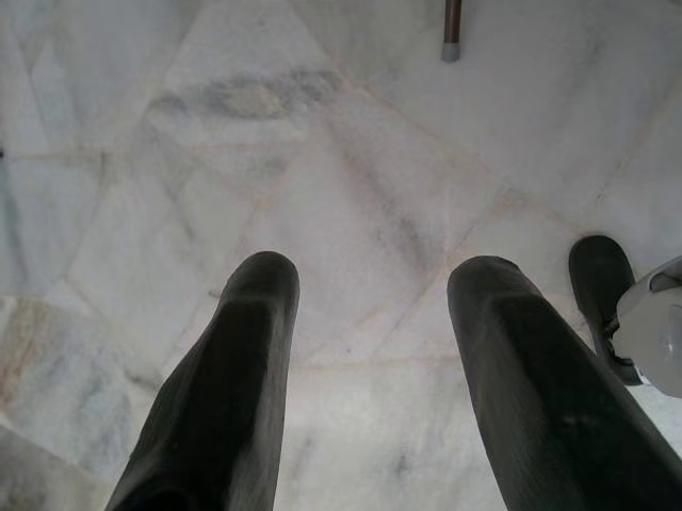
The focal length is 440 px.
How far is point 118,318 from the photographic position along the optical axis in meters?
0.83

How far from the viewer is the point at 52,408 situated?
901 millimetres

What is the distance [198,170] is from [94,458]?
60.5 cm

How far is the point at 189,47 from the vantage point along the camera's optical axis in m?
0.76

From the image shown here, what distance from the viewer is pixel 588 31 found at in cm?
55.9

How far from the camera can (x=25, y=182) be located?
923 mm

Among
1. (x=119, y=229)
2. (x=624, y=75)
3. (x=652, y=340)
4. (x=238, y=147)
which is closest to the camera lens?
(x=652, y=340)

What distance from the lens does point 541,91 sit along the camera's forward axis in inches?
22.69

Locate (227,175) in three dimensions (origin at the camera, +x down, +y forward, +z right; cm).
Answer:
(-13.3, 73.7, -19.5)

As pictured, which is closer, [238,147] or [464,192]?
[464,192]

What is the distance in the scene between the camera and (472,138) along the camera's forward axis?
0.60 m

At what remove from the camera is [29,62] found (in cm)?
91.4

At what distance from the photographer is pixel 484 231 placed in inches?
23.73

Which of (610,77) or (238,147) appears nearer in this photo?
(610,77)

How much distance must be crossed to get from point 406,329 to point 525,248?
0.20 metres

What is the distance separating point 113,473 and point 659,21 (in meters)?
1.13

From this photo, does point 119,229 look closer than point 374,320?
No

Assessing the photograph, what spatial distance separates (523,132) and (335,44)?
30.9 centimetres

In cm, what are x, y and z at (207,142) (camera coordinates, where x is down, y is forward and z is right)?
(-19.2, 75.0, -23.3)

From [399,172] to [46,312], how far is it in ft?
2.56

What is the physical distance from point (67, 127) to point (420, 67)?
709 millimetres

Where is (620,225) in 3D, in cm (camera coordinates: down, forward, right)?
(-3.7, 55.2, 34.9)

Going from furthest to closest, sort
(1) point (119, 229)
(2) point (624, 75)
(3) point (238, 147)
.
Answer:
1. (1) point (119, 229)
2. (3) point (238, 147)
3. (2) point (624, 75)
